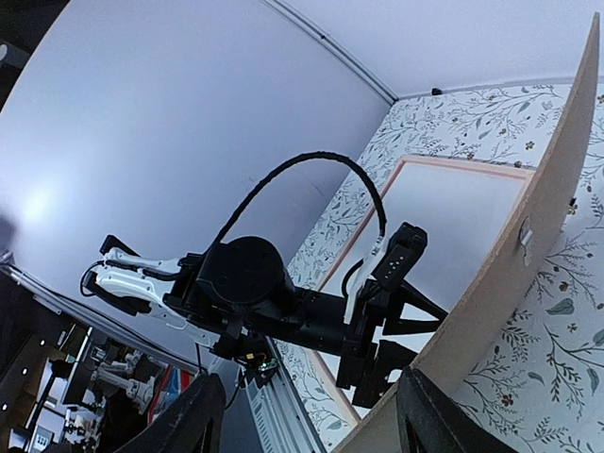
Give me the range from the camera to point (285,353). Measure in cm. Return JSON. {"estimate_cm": 65.1}
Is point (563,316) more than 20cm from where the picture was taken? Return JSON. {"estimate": true}
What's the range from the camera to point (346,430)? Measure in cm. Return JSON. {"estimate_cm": 40.7}
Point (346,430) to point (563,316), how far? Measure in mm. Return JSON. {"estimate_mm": 334}
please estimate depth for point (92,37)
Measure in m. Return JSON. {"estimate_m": 0.609}
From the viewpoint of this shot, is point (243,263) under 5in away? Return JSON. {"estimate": false}
